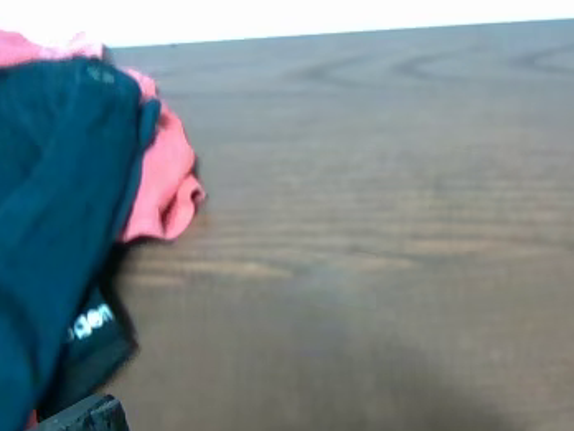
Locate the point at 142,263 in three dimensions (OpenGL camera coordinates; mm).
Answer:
(-83, -29, -335)

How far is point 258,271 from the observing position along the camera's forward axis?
0.316m

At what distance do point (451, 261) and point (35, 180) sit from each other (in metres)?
0.230

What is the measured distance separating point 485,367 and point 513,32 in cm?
40.8

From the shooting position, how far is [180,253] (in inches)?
13.31

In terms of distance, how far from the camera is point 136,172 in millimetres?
357

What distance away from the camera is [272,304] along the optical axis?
29.5 cm

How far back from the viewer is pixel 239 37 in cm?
58.6

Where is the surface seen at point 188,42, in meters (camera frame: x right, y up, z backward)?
(-0.098, 0.180, -0.589)

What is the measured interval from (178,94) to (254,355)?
11.79 inches

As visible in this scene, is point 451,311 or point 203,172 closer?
point 451,311

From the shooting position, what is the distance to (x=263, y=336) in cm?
27.9

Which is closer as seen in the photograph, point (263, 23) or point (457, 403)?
point (457, 403)

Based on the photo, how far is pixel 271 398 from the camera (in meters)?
0.252

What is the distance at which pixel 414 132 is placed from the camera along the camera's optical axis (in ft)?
1.326

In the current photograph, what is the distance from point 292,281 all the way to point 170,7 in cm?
38.3

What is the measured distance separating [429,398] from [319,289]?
89 millimetres

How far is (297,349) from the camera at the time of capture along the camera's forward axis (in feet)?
0.887

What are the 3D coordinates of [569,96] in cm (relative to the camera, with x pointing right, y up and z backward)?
(23.6, 10.0, -41.8)

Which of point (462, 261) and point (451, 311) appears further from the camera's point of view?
point (462, 261)

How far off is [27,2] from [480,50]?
450mm

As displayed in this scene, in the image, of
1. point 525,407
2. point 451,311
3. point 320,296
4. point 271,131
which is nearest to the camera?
point 525,407

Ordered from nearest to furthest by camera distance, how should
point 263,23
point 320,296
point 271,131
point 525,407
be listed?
point 525,407 → point 320,296 → point 271,131 → point 263,23
